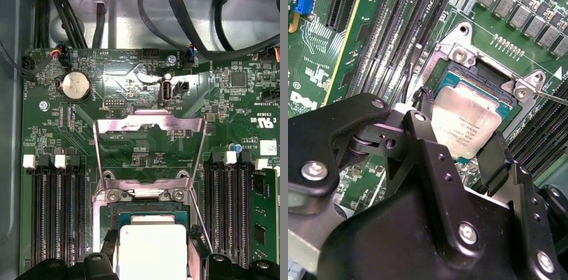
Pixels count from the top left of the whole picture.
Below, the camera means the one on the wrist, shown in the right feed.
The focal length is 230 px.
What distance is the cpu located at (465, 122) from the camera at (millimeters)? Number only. 147
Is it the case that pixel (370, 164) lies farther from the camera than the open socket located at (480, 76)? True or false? True.
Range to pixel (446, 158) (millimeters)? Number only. 88
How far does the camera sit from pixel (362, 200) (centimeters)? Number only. 22.2
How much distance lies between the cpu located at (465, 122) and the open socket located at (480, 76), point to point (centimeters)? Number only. 3.1
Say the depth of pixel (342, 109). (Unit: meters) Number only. 0.094
